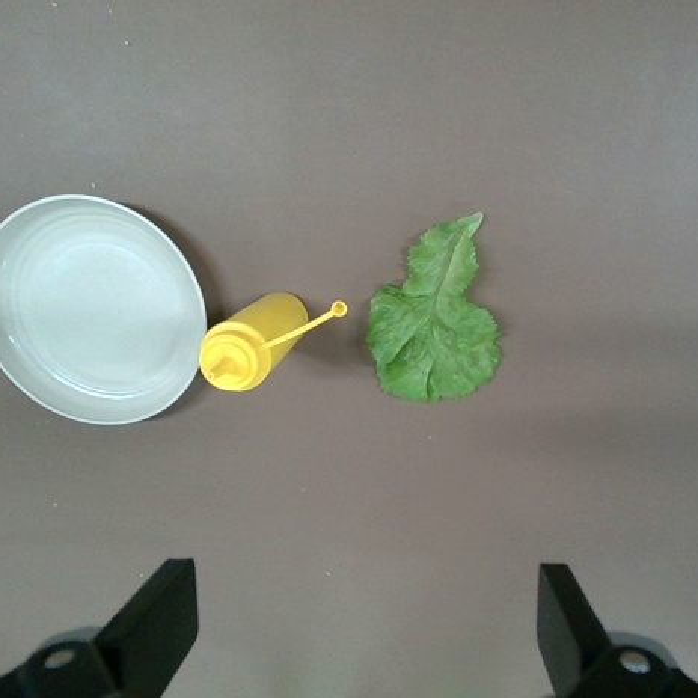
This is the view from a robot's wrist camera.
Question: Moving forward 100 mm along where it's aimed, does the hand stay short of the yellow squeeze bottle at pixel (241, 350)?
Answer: Yes.

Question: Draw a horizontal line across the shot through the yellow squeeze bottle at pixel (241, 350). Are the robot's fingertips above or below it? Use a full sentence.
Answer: The robot's fingertips appear below the yellow squeeze bottle at pixel (241, 350) in the shot.

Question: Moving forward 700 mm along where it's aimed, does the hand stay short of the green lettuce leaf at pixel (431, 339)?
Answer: No.

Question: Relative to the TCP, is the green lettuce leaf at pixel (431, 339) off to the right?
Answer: Yes.

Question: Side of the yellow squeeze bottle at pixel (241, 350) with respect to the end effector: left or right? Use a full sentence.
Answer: Horizontally, the yellow squeeze bottle at pixel (241, 350) is offset from the gripper to the left.

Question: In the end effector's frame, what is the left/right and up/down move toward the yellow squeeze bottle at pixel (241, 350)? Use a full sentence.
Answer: In the tool frame, pointing the fingers straight at the yellow squeeze bottle at pixel (241, 350) calls for a shift of 93 mm left and 45 mm up.

